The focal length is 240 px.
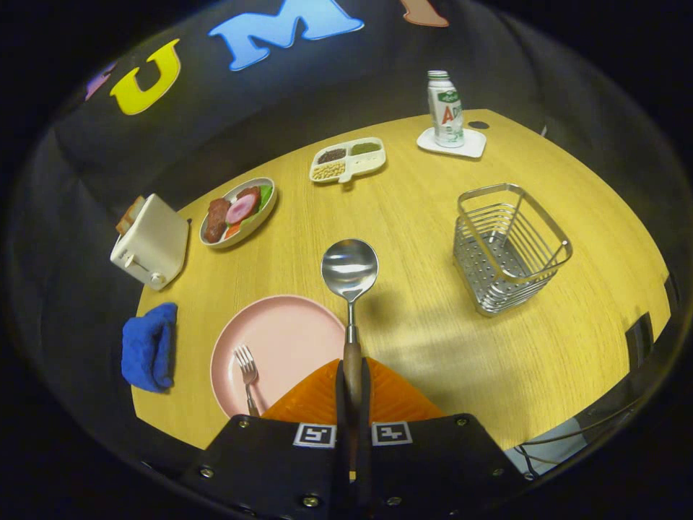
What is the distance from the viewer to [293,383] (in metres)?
0.222

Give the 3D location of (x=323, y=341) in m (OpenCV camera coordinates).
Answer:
(-0.026, 0.099, 0.238)

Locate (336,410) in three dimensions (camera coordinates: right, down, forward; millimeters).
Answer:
(-5, 74, 82)

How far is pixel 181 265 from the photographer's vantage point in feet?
1.373

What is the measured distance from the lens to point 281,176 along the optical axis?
1.683 feet

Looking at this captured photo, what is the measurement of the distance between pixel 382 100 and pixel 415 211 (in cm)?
44.4

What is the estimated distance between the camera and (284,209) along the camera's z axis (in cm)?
42.1

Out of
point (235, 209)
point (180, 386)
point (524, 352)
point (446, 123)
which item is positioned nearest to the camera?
point (524, 352)

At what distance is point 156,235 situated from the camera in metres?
0.362

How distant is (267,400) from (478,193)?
1.091ft

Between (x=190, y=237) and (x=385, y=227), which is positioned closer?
(x=385, y=227)

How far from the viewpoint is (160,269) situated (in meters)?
0.373

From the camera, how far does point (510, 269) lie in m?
0.216

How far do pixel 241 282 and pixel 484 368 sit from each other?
0.350 meters

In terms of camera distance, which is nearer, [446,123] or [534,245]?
[534,245]

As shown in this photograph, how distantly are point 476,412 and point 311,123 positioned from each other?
2.398 ft

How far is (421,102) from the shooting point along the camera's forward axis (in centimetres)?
49.1

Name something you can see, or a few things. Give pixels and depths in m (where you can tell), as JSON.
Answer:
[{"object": "spoon", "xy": [349, 271], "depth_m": 0.167}, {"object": "white toaster", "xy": [151, 243]}, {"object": "divided snack tray", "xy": [349, 159], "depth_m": 0.445}, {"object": "round wooden table", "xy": [421, 217], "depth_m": 0.308}, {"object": "blue cloth", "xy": [148, 347]}, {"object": "wire cutlery holder", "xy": [509, 245]}]
